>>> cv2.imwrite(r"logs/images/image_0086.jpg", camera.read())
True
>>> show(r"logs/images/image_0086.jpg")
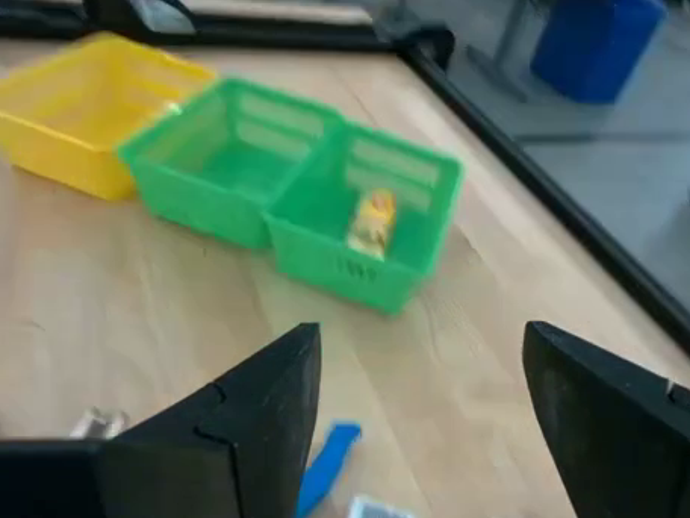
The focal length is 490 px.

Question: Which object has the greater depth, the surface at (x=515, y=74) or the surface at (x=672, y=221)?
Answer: The surface at (x=515, y=74).

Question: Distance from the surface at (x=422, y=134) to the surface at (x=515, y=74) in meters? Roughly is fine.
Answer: 3.0 m.

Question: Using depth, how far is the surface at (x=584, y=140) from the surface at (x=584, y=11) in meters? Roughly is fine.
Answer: 0.8 m.

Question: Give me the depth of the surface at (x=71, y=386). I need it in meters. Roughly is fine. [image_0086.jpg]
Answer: 0.3 m.

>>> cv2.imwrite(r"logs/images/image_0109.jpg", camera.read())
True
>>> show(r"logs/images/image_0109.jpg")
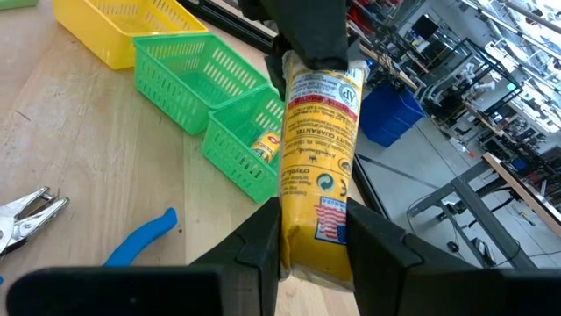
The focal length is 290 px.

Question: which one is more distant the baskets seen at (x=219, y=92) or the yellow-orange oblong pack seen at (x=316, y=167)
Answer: The baskets.

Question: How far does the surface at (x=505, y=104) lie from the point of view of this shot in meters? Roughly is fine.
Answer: 4.3 m.

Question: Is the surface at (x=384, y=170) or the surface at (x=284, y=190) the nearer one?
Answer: The surface at (x=284, y=190).

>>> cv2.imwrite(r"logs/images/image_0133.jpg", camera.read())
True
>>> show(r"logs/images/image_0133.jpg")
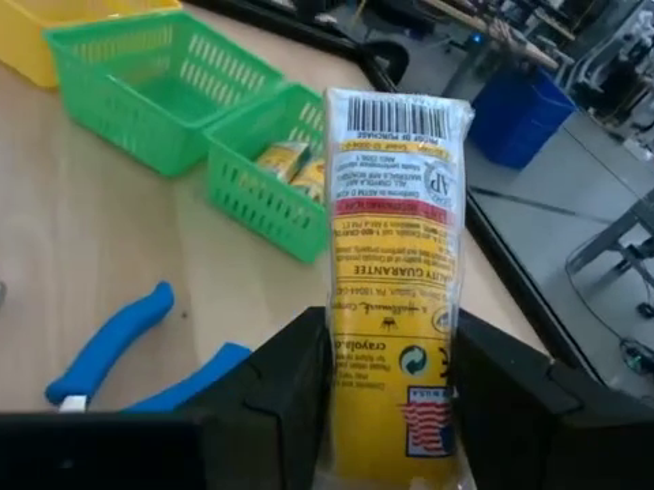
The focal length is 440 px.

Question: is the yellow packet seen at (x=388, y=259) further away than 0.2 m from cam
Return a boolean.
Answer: False

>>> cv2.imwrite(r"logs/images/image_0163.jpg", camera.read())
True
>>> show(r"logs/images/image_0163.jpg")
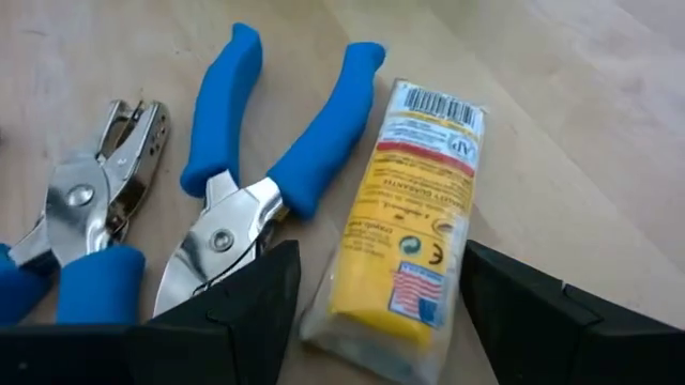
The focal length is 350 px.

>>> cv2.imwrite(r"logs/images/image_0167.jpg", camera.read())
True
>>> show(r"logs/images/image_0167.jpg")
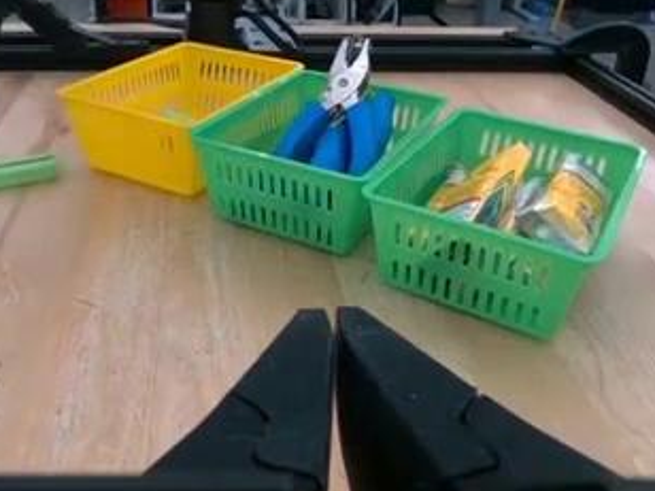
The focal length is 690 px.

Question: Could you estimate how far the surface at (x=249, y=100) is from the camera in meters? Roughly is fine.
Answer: 0.4 m.

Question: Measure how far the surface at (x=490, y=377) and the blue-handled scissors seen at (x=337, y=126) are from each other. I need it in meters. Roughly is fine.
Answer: 0.2 m.

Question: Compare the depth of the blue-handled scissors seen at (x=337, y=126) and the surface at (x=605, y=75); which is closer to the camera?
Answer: The blue-handled scissors seen at (x=337, y=126).

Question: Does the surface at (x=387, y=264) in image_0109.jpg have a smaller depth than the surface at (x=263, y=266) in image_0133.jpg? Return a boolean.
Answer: True

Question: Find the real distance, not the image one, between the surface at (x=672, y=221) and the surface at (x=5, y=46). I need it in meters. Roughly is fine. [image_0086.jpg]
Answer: 2.5 m.

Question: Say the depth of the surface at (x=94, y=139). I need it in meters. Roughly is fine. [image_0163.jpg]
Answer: 0.1 m.

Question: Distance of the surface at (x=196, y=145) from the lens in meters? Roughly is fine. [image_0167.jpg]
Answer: 0.4 m.

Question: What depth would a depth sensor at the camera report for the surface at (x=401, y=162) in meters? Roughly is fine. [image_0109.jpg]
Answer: 3.4 m.

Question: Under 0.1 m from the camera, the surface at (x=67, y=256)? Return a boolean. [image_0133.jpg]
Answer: False

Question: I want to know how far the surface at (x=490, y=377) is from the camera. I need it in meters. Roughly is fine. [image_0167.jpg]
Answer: 0.3 m.

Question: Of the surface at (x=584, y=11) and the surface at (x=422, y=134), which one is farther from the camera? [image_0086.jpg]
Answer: The surface at (x=584, y=11).

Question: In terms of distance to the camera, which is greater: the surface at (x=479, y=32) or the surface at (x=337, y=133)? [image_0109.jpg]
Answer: The surface at (x=479, y=32).

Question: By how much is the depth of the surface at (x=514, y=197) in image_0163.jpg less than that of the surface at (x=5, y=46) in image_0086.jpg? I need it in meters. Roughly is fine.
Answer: 0.4 m.

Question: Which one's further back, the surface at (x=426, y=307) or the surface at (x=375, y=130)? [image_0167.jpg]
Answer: The surface at (x=375, y=130).

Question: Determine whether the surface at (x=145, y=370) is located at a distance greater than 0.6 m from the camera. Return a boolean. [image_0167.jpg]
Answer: False

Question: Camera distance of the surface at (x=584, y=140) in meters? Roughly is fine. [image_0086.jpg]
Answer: 2.6 m.

